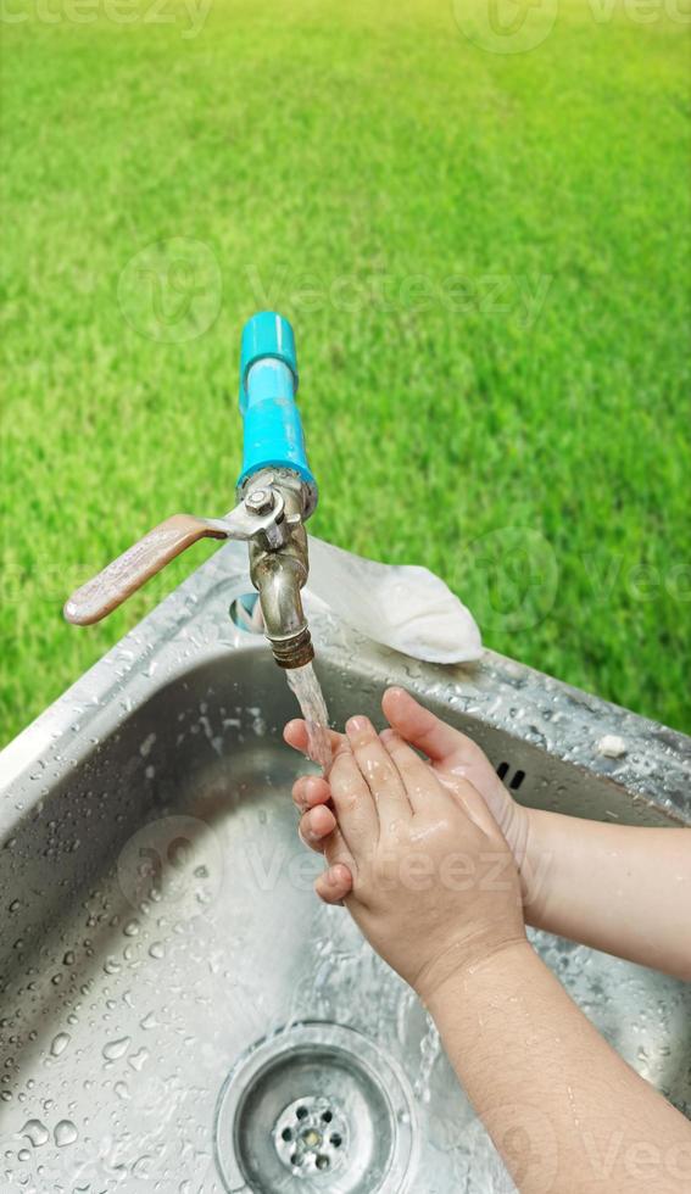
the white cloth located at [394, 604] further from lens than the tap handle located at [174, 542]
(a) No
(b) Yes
(b)
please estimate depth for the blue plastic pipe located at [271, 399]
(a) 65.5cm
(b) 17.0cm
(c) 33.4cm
(a)
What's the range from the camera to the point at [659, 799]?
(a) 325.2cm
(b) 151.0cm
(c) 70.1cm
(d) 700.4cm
(c)
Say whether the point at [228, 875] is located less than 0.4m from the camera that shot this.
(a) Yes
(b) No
(b)
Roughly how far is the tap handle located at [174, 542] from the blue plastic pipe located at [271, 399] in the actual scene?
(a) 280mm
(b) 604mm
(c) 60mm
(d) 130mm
(d)
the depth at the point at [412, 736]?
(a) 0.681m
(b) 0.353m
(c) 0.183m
(a)
